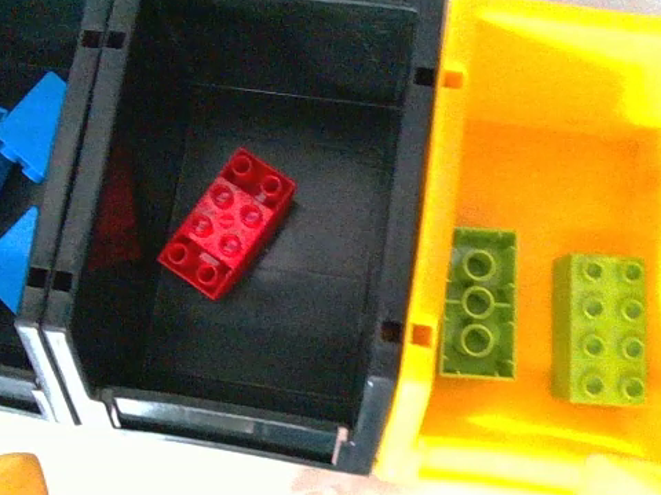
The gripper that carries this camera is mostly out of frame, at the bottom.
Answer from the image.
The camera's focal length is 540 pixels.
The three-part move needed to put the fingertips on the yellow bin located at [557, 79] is 100 millimeters right, 50 millimeters up and 161 millimeters forward.
